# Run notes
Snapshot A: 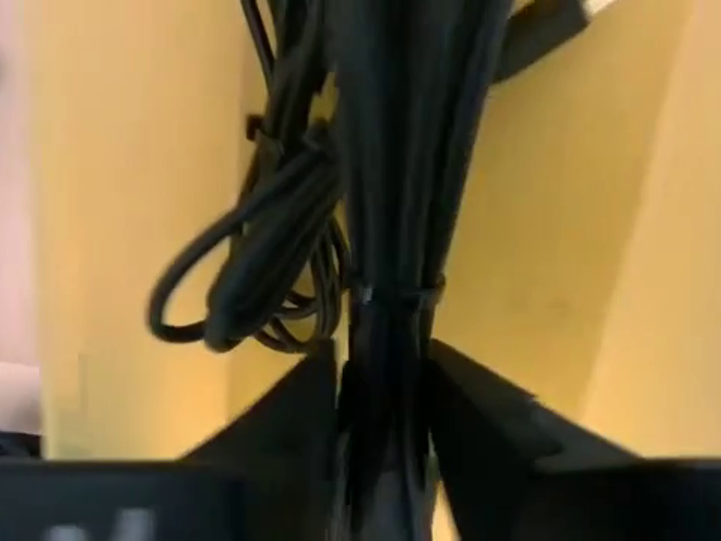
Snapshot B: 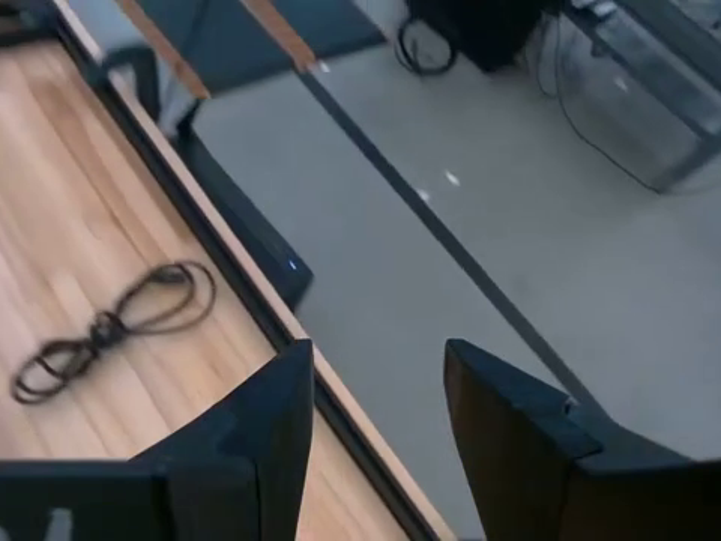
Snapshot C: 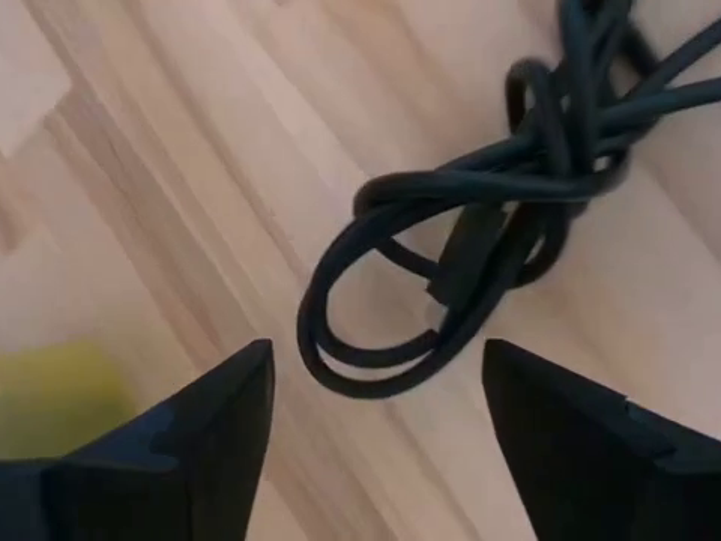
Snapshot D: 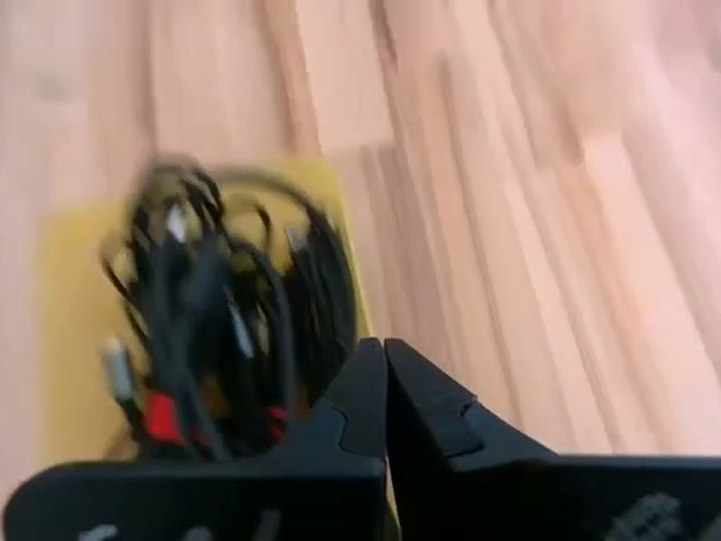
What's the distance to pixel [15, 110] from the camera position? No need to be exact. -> roughly 29 centimetres
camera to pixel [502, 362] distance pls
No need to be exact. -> roughly 24 centimetres
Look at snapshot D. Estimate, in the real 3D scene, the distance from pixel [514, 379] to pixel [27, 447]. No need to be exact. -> roughly 24 centimetres
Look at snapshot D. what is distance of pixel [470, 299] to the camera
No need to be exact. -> roughly 25 centimetres
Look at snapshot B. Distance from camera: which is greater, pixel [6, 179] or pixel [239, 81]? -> pixel [239, 81]
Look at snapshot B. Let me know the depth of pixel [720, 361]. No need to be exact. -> roughly 197 centimetres
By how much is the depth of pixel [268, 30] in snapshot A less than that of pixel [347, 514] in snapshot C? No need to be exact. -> 3 centimetres
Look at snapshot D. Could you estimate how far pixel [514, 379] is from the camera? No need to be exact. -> roughly 24 centimetres
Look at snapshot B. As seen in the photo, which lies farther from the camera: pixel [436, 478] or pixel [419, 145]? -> pixel [419, 145]
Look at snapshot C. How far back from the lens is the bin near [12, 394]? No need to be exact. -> roughly 13 centimetres
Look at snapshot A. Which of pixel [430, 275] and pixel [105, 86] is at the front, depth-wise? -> pixel [430, 275]
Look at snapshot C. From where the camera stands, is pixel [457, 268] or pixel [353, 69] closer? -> pixel [457, 268]
